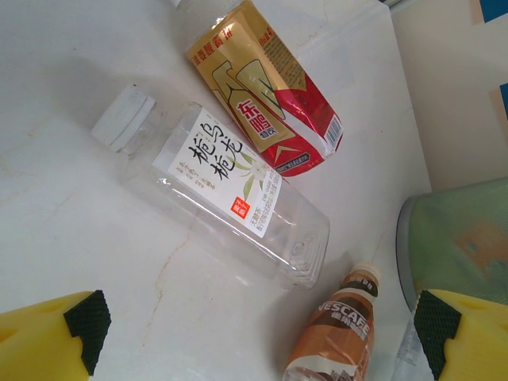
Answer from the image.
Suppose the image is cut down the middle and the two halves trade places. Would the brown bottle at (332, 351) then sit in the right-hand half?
no

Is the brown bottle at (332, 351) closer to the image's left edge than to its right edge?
no

